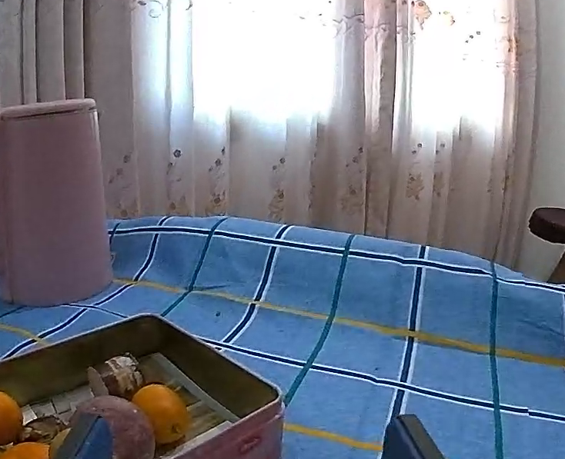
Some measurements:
Input: Can you tell how far point 498,412 is from the camera?
Output: around 30.7 centimetres
Input: Say the depth of point 528,31.
Output: around 204.3 centimetres
Input: Point 484,427: more than 60 centimetres from the lens or not? Return a boolean.
Output: false
Input: From the camera's point of view, is point 104,320 or point 42,454 farther away?
Output: point 104,320
Input: Which would the camera see as farther away: point 523,415 or point 513,68?
Output: point 513,68
